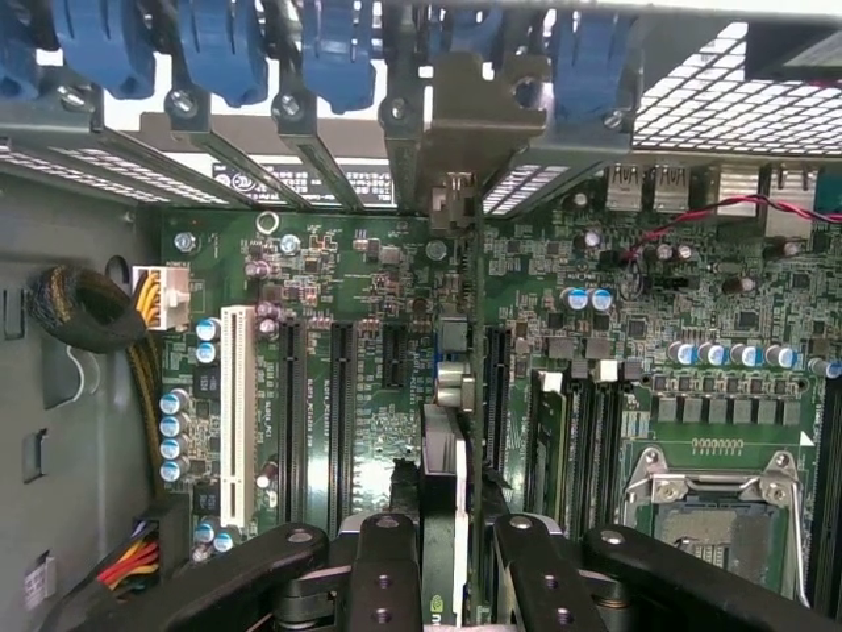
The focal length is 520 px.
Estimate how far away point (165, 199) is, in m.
0.184
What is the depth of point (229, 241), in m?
0.205
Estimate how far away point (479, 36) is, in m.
0.087
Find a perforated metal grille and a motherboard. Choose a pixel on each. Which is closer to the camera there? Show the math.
Perforated metal grille: pixel (703, 108), depth ≈ 13.2 cm
Motherboard: pixel (653, 381), depth ≈ 21.2 cm
Comparison: 13.2 < 21.2
Closer to the camera: perforated metal grille
